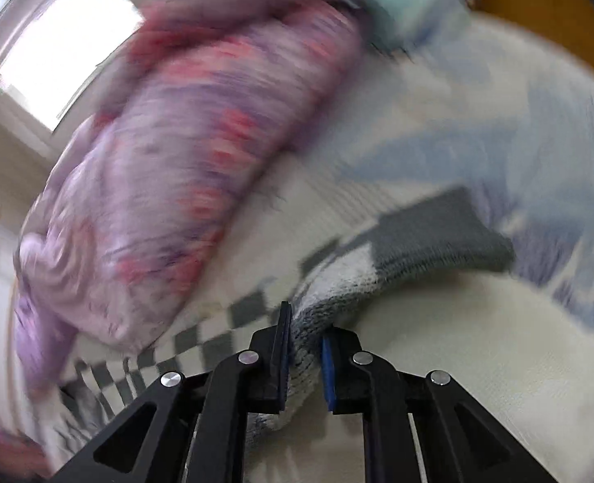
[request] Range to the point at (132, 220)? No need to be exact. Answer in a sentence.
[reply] From where the picture was taken, the point at (132, 220) is about 26 cm away.
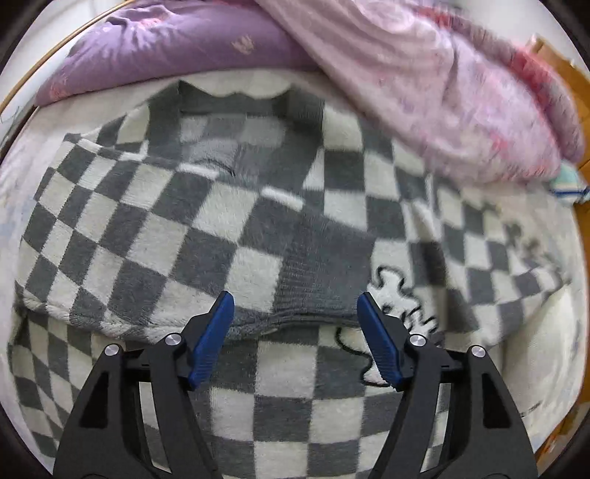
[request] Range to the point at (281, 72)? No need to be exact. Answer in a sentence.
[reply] From where the picture was taken, the point at (281, 72) is about 27 cm away.
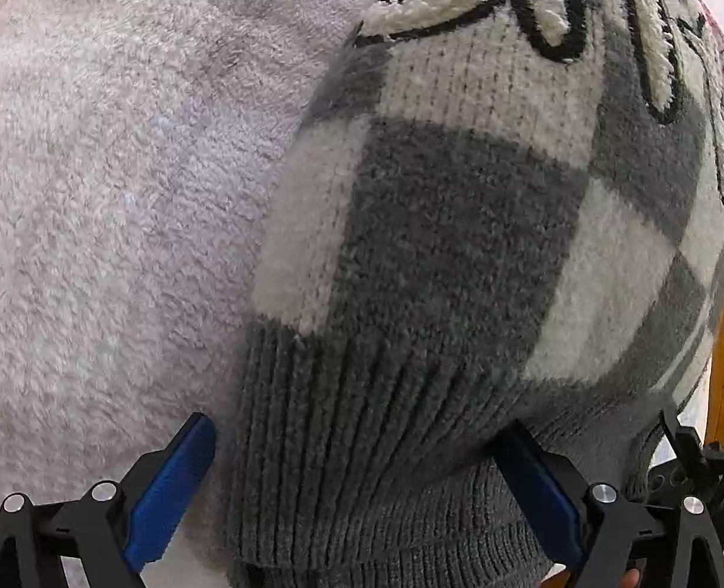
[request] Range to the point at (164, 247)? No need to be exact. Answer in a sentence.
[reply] From where the picture was taken, the point at (164, 247) is about 11 cm away.
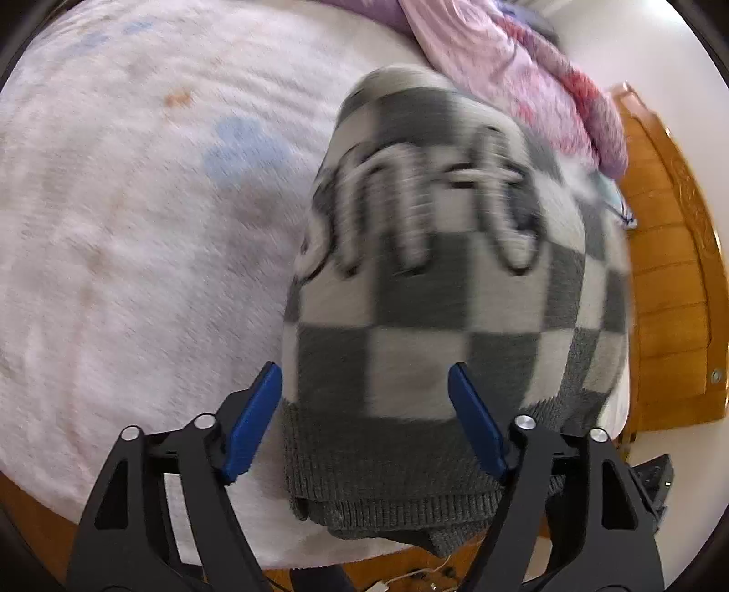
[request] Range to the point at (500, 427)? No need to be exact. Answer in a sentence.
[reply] From where the picture was taken, the point at (500, 427) is about 7 cm away.
